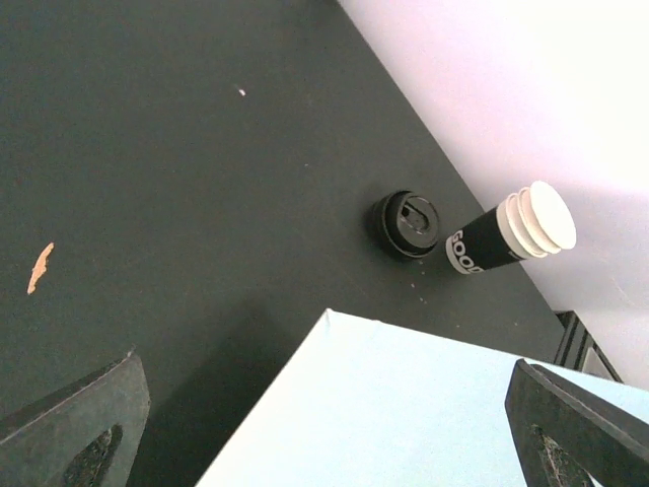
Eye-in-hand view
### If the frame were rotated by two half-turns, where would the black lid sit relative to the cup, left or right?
left

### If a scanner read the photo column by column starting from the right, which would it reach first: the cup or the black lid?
the cup

